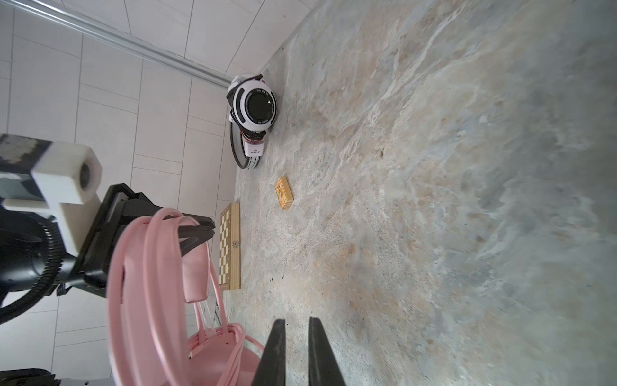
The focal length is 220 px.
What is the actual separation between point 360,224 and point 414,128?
0.376 feet

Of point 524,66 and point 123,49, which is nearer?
point 524,66

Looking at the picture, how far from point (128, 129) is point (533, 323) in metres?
0.881

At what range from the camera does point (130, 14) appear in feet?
1.743

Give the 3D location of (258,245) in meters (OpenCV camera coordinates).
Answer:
(-0.097, 0.089, 0.536)

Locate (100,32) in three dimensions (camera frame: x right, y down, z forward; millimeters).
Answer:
(-525, -441, 581)

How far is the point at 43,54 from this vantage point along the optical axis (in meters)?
0.551

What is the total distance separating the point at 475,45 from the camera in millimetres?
182

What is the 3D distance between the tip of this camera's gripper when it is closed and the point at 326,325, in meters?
0.238

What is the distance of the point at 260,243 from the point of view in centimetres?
52.3

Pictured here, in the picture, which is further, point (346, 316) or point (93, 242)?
point (346, 316)

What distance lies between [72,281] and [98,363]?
0.738 metres

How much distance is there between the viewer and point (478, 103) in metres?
0.176

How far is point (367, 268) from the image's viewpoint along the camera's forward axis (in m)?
0.254

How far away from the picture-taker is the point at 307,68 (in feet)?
1.346

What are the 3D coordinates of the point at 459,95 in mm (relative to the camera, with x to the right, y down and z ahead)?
(141, -92, 188)

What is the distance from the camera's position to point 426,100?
21.3cm

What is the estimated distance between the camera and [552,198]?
0.138 meters

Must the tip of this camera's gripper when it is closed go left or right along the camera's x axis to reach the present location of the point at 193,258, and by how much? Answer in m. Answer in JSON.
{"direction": "left", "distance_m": 0.115}

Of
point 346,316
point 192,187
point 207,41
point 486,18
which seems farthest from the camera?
point 192,187

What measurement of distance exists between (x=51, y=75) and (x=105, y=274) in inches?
28.05

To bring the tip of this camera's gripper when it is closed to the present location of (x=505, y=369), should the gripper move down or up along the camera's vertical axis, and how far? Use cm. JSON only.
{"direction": "down", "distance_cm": 5.3}

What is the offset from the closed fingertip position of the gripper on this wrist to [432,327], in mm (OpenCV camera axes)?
(120, 48, 96)

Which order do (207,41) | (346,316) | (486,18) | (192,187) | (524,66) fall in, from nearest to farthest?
(524,66) < (486,18) < (346,316) < (207,41) < (192,187)

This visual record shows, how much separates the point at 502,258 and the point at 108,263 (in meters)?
0.312

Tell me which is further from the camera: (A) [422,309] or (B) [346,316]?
(B) [346,316]

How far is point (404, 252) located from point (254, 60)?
0.659 meters
